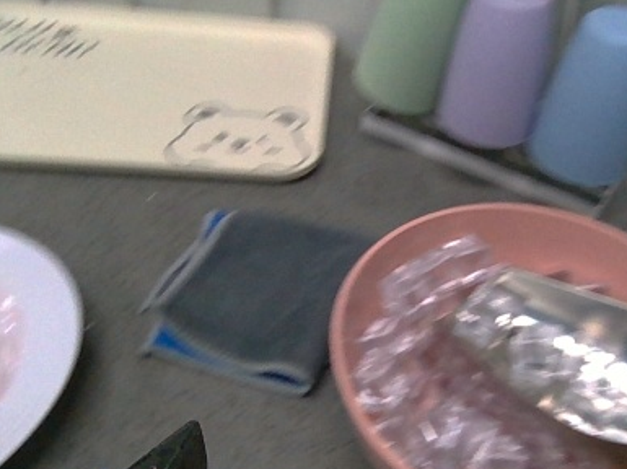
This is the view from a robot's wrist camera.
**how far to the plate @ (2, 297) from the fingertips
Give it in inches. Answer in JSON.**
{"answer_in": 15.4}

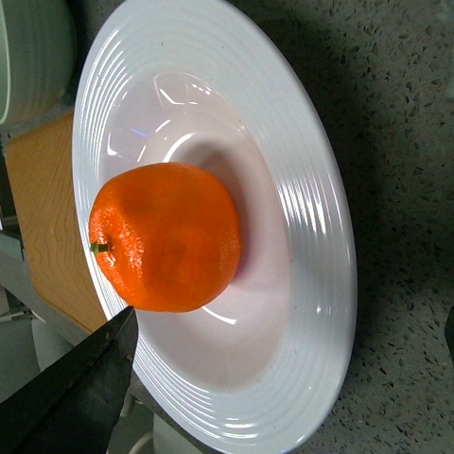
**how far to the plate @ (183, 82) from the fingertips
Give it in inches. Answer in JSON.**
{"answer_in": 4.8}

